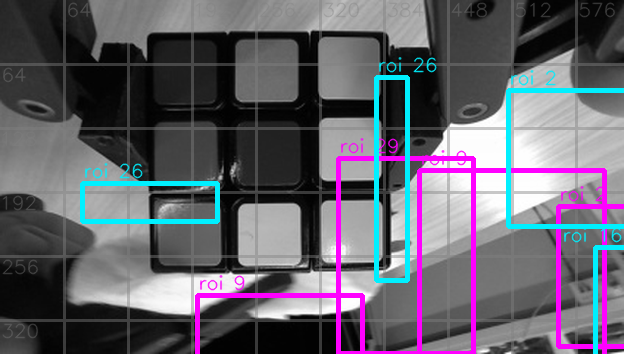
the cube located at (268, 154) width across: 0.06m
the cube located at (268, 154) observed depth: 0.08m
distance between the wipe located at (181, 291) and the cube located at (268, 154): 0.07m
